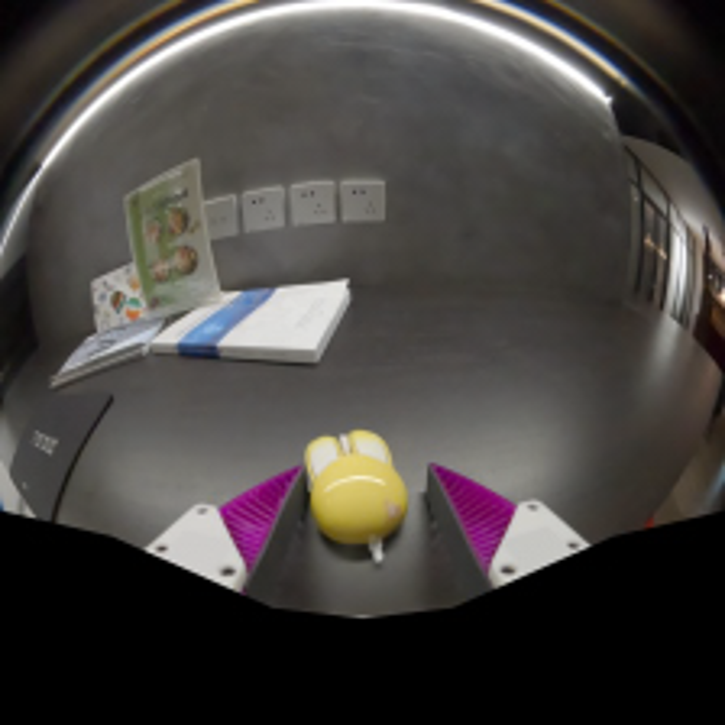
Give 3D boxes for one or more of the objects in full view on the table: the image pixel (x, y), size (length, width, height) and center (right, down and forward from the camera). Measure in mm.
- yellow toy: [357, 496], [81, 54, 53], [-5, 80, 160] mm

